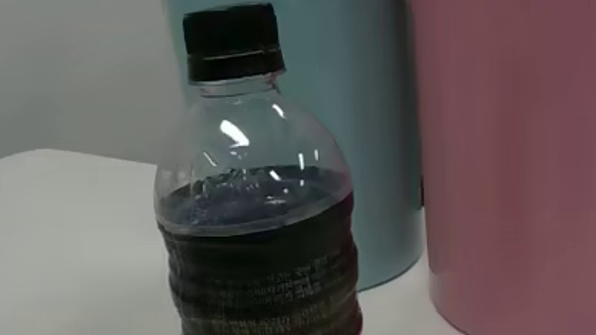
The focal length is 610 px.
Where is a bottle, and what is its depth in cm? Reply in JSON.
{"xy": [254, 217], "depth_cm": 17.8}
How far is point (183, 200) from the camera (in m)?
0.187
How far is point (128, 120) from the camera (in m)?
1.676
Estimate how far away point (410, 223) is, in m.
0.385
